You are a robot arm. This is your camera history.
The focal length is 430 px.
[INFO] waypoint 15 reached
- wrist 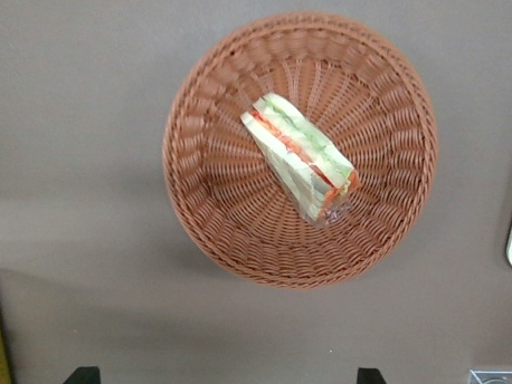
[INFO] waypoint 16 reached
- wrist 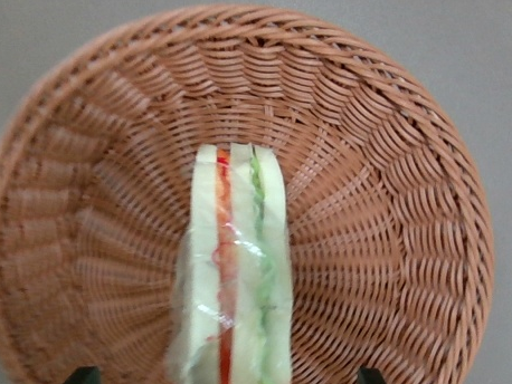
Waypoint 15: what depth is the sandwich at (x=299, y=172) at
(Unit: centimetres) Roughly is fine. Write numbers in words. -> forty-one centimetres
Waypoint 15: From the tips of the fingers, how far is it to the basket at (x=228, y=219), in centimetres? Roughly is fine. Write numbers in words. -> thirty-seven centimetres
